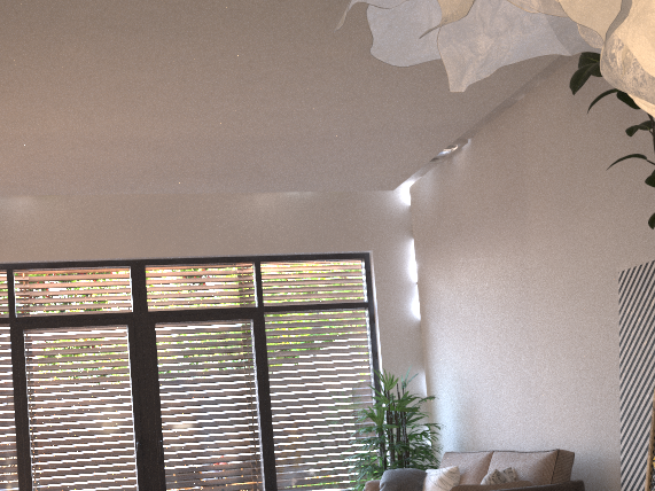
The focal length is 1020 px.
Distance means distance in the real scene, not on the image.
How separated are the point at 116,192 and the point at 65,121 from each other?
2.01 m

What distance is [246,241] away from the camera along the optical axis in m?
9.77

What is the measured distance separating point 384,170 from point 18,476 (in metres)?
4.25

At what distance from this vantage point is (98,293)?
9494 mm

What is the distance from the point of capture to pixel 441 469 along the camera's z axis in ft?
26.2

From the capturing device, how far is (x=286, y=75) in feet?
21.7

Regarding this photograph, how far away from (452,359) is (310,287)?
165cm

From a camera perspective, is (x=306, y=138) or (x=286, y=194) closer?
(x=306, y=138)

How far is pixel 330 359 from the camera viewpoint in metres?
9.93

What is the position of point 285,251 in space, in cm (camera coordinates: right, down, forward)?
(-41, 6, 985)

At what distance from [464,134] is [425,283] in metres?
1.81

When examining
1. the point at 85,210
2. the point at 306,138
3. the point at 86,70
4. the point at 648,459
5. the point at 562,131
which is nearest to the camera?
the point at 648,459

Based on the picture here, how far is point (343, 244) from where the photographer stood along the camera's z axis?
10.0 m

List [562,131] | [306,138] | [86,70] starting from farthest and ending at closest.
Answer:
[306,138] > [562,131] > [86,70]

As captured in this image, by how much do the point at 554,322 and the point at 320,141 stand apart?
231cm

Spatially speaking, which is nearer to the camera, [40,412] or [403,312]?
[40,412]

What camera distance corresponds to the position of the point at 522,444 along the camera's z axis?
7.87 m

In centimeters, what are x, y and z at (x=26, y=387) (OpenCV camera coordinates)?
(-271, 127, 910)

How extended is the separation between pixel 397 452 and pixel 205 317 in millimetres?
2225

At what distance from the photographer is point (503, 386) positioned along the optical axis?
8.21 m

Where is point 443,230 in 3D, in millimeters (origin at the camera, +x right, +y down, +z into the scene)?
(1068, -138, 9431)

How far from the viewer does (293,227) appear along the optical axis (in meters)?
9.92

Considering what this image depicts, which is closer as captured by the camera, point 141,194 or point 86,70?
point 86,70
